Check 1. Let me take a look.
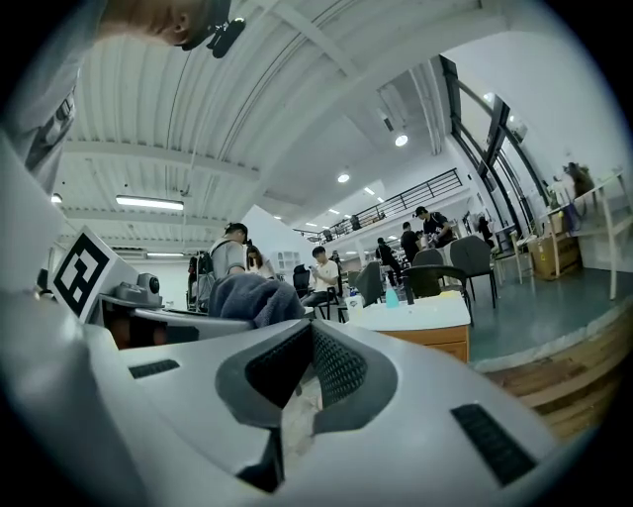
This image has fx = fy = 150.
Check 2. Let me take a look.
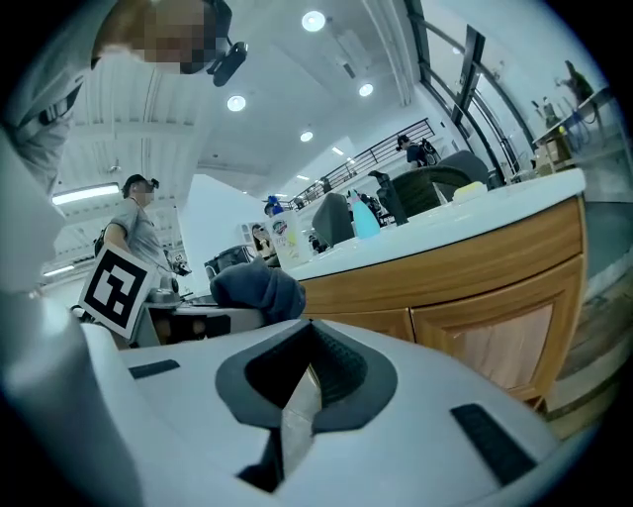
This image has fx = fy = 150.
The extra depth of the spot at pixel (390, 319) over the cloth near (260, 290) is 0.04 metres.
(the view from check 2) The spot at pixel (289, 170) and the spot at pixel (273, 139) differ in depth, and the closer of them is the spot at pixel (273, 139).
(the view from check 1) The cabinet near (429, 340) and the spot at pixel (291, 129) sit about 2.34 metres from each other.
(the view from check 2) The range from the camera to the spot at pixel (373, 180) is 5.17 metres.
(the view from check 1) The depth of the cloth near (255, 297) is 0.13 metres.
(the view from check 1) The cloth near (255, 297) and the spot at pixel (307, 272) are 2.68 metres apart.
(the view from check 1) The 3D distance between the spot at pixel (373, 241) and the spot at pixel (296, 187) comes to 4.01 metres.
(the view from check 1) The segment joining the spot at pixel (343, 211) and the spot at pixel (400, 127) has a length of 4.32 metres.
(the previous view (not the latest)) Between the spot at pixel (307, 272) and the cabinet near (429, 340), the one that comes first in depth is the cabinet near (429, 340).
